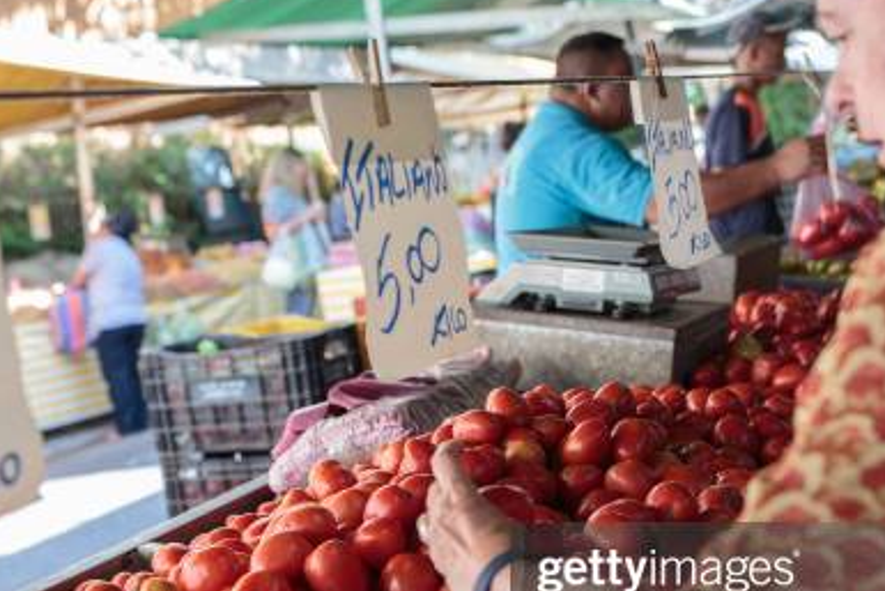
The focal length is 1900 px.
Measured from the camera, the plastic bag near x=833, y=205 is 287 centimetres away.
